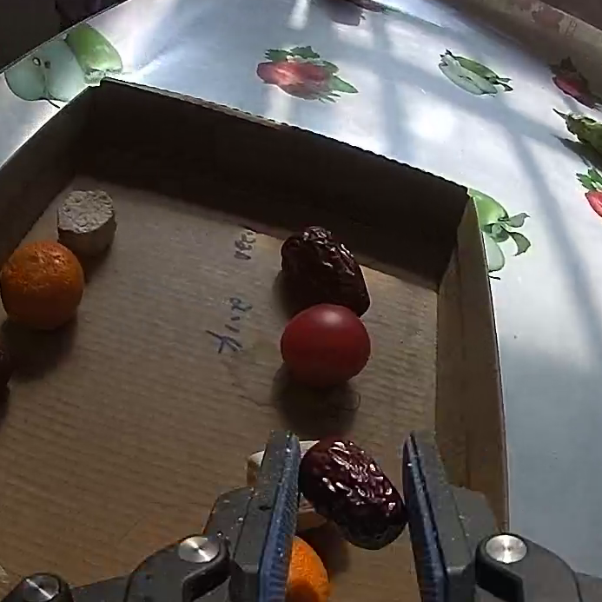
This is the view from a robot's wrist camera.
In Hebrew reading order, which of the mandarin at (x=43, y=280) or the tomato at (x=327, y=338) would be read last?
[A] the tomato
[B] the mandarin
[B] the mandarin
For the mandarin at (x=43, y=280) to have a smaller x coordinate than the tomato at (x=327, y=338), which way must the x-axis increase across the image: right or left?
[A] right
[B] left
[A] right
